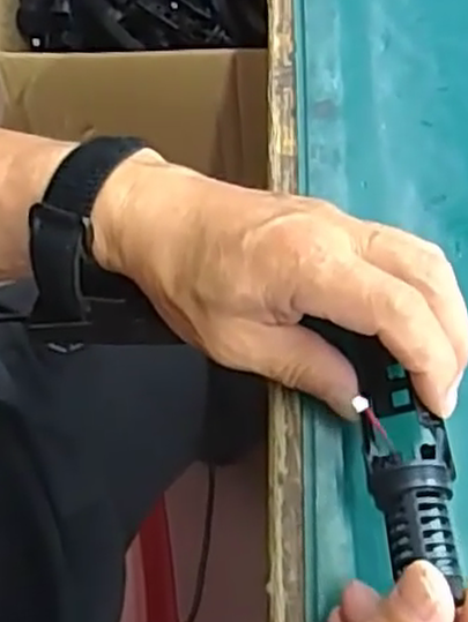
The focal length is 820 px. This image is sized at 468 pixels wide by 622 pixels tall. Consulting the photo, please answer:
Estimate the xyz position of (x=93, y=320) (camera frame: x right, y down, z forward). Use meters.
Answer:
(-0.061, 0.003, 0.379)

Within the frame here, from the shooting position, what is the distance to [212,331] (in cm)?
32.0

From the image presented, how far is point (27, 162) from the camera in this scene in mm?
341

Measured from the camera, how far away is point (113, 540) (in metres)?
0.58

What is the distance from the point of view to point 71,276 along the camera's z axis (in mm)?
340

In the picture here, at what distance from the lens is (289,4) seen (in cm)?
42.5

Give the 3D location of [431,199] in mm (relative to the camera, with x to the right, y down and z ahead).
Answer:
(94, -54, 379)

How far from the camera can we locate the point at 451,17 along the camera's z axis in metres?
0.41

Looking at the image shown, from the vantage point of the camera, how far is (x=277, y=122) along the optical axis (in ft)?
1.30

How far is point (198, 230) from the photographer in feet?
1.04

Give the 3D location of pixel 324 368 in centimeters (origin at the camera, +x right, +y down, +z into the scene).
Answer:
(3.6, 2.2, 32.3)

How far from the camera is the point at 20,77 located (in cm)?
59.8
